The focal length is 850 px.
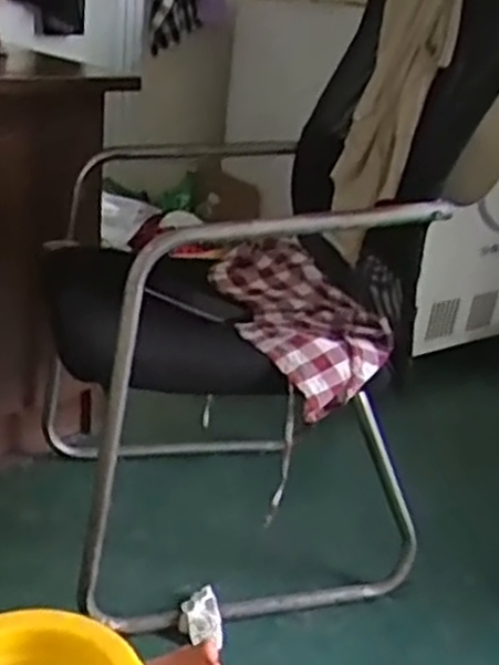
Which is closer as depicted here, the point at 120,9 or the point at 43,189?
the point at 43,189

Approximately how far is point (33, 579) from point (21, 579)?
19 mm

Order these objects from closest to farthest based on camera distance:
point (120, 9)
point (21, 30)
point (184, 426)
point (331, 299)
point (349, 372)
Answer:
point (349, 372)
point (331, 299)
point (184, 426)
point (21, 30)
point (120, 9)

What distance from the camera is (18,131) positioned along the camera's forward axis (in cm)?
144.3

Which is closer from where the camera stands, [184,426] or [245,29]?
[184,426]

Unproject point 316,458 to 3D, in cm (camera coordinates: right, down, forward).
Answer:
(12.7, 23.9, 160.9)

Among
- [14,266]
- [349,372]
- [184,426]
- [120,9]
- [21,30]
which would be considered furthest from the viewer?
[120,9]

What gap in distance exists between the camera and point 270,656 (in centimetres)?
121.0

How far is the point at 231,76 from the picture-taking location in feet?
8.542

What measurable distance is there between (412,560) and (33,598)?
613mm

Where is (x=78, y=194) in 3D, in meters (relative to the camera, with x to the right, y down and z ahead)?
(-0.317, -0.255, 1.575)

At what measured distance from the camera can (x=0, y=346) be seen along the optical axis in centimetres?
161.9

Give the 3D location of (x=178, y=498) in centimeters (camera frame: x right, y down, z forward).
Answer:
(-14.2, 33.2, 168.6)

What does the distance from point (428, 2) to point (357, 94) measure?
191mm

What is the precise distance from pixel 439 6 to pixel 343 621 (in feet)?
3.367

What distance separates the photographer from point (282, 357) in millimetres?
1219

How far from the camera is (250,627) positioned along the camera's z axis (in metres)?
1.241

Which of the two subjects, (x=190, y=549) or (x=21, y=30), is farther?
(x=21, y=30)

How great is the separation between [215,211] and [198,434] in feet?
3.384

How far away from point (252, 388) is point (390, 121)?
0.497m

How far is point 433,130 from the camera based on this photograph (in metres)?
1.350

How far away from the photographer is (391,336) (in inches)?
51.44

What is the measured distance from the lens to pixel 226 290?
150.1 centimetres
